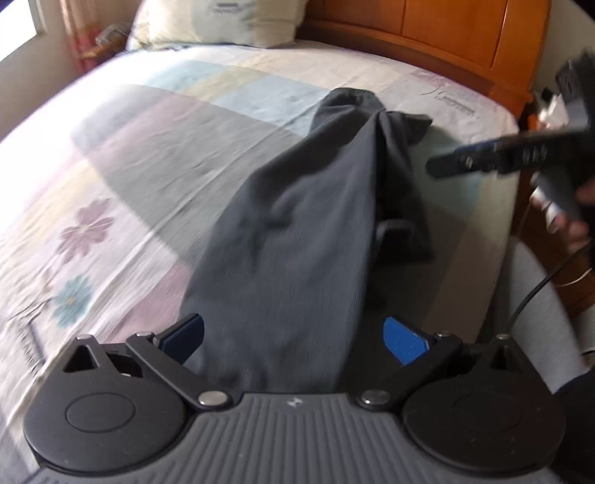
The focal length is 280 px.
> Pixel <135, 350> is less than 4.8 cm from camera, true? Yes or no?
no
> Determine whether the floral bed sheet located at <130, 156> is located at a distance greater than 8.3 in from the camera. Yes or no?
yes
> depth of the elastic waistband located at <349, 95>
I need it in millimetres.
Roughly 394 mm.
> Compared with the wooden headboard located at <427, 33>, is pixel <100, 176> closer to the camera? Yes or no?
yes
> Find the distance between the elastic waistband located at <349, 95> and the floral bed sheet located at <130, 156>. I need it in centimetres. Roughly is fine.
~38 cm
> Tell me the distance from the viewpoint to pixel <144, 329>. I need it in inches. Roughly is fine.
It's about 10 in away.
